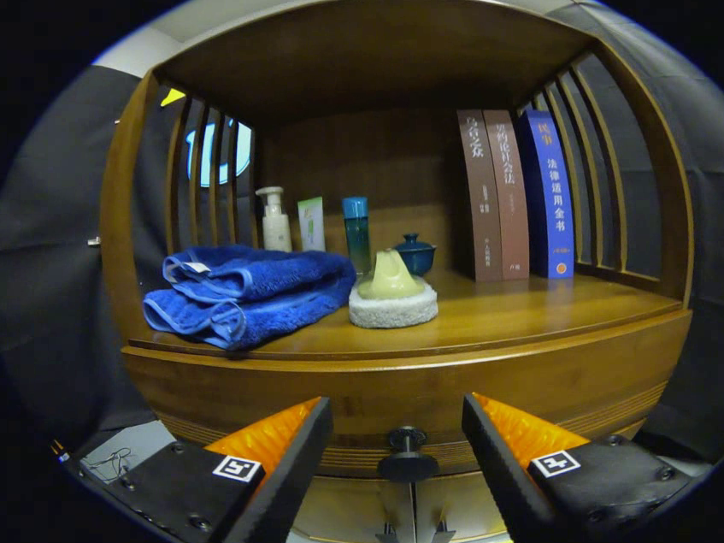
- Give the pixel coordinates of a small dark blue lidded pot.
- (x=414, y=252)
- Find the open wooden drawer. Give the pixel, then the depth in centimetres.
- not found
